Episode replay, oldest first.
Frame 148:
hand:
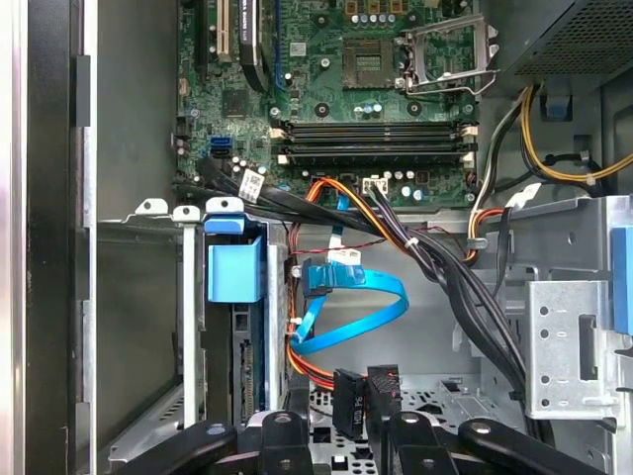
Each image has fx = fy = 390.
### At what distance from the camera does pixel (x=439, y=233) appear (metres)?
0.320

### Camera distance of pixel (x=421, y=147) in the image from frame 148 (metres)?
0.307

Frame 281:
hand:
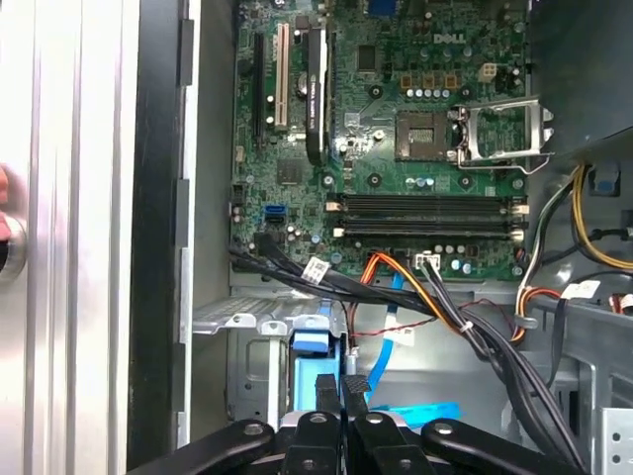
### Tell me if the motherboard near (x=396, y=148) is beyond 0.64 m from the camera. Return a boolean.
False

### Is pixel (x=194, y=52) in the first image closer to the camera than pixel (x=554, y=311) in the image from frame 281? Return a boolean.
False

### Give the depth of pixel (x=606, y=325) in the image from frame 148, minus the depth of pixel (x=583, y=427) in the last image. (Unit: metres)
-0.141

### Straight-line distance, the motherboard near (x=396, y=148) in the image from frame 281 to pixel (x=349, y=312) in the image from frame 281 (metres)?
0.142

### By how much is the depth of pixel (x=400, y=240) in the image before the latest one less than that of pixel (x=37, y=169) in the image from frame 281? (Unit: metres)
0.099

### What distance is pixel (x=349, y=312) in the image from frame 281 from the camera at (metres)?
0.276

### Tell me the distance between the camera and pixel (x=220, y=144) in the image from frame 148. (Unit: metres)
0.312

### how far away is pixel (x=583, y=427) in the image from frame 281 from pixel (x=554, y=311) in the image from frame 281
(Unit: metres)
0.117

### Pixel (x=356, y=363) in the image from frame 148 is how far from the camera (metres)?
0.332

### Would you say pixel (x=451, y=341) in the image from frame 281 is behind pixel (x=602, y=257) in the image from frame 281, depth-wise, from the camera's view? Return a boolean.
True

